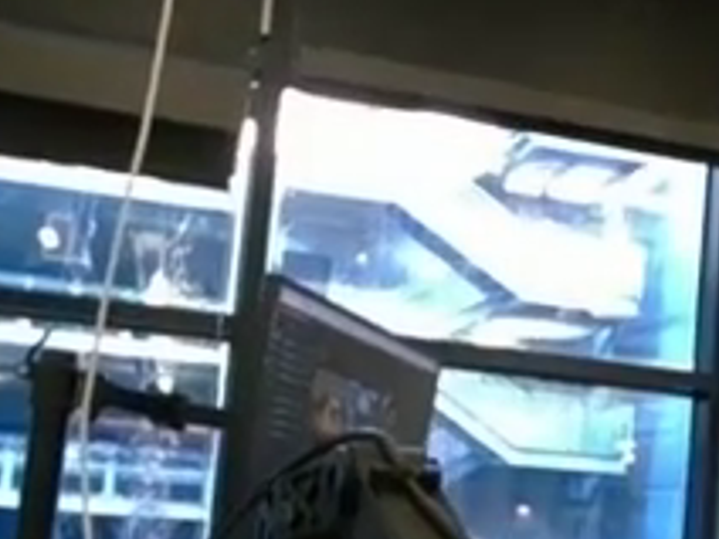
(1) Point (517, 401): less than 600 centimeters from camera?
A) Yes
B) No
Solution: A)
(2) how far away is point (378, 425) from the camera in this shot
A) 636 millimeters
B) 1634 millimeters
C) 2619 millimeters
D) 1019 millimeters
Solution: B)
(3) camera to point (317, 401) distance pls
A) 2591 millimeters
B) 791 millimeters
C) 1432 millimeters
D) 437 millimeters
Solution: C)
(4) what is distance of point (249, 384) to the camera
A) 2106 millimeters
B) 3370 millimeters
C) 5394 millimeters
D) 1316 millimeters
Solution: D)
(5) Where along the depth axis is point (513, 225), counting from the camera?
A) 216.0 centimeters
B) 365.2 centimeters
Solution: B)
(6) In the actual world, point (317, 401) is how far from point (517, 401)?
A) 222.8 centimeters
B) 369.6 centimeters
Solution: A)
